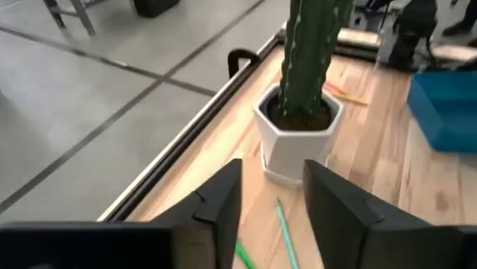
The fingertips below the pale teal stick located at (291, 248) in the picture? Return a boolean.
false
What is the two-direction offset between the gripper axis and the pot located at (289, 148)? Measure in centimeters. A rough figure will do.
4 centimeters to the right / 11 centimeters down
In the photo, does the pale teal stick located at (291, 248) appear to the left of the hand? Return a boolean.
false
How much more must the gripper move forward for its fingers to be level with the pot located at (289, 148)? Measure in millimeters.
260 millimeters
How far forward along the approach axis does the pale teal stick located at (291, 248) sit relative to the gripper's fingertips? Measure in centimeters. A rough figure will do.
21 centimeters
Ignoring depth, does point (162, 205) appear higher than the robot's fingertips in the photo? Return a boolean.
false
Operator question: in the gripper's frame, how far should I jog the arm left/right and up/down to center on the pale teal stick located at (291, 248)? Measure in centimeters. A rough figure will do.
5 centimeters to the right / 25 centimeters down
